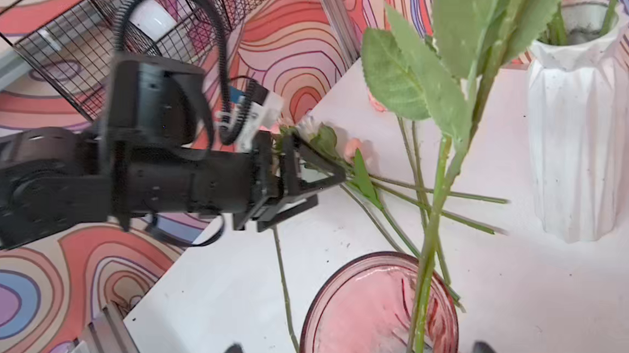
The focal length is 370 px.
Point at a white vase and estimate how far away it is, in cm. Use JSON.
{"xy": [577, 75], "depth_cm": 28.7}
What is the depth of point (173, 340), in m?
0.554
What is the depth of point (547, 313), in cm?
37.9
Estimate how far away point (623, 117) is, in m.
0.315
